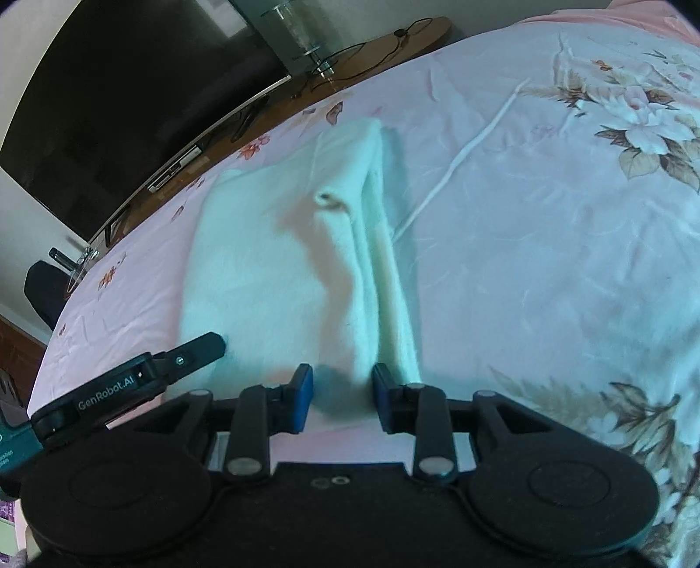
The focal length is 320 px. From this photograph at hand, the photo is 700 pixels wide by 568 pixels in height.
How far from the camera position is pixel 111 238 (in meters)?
1.14

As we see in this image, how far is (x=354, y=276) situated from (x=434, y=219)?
0.273 feet

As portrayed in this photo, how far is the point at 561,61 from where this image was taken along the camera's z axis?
23.2cm

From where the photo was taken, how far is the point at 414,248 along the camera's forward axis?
8.02 inches

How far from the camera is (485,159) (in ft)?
0.71

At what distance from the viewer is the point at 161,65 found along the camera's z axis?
2.197 feet

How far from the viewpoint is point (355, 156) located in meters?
0.22

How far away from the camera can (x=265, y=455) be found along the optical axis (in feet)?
0.20

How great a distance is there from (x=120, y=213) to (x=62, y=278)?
4.029 feet

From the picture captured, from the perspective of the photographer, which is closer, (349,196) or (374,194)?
(349,196)

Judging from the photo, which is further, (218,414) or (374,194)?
(374,194)

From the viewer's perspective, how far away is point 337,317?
0.524 ft

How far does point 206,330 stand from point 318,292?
0.290ft

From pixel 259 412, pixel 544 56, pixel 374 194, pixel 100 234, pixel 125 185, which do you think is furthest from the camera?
pixel 100 234

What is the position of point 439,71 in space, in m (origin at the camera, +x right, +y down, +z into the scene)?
(0.125, -0.290, 0.330)

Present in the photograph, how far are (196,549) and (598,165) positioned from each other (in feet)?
0.89

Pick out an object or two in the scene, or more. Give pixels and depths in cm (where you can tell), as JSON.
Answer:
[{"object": "dark chair", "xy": [42, 292]}, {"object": "garment", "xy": [271, 271], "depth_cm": 19.9}, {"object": "cuff", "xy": [326, 200], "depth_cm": 19.6}]

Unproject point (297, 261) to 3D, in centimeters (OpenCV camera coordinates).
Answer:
(-2.6, -2.1, 19.2)
